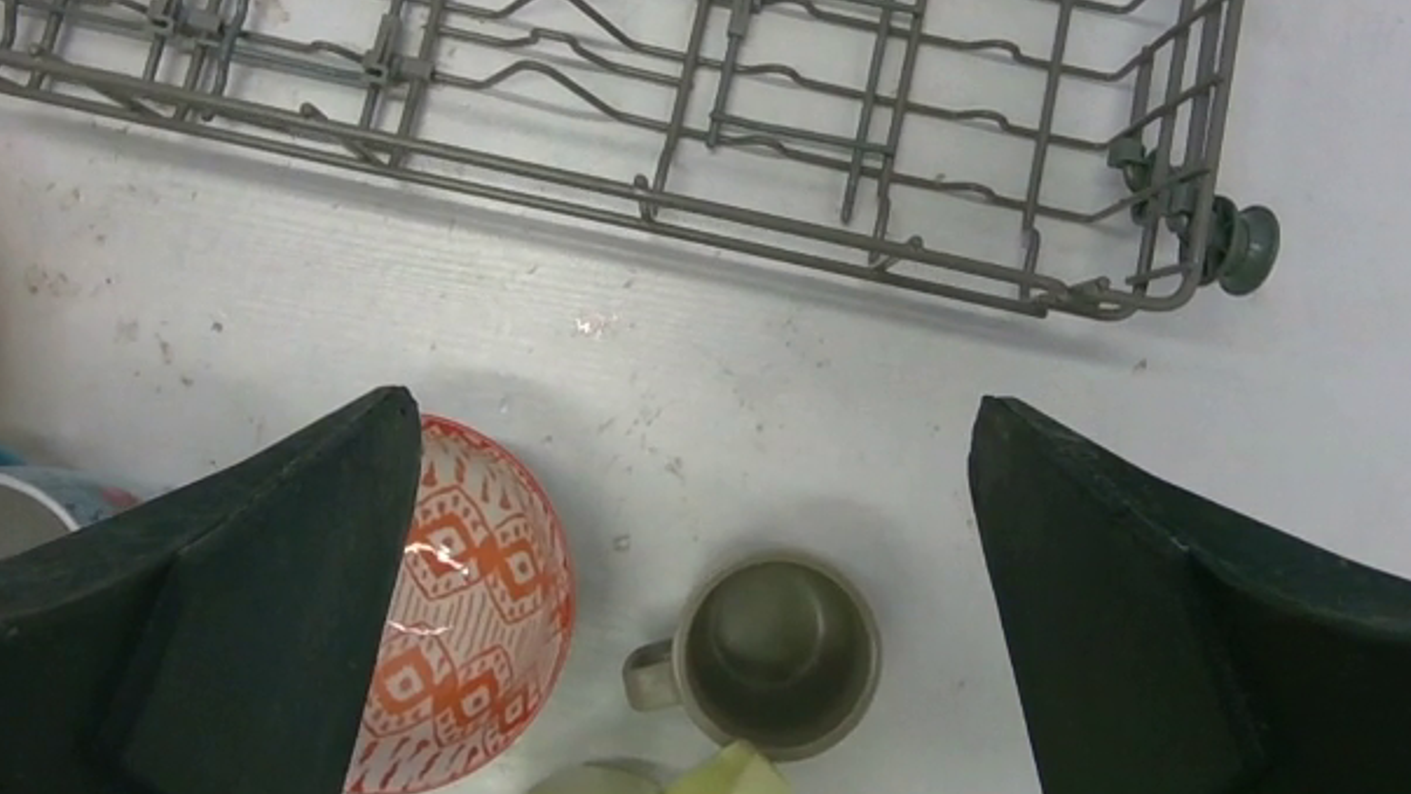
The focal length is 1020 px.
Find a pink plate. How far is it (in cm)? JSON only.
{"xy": [483, 607], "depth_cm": 34.9}
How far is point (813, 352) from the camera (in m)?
0.387
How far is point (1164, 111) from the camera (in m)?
0.344
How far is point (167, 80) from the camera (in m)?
0.390
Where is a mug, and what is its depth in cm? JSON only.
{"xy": [766, 661], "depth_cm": 36.2}
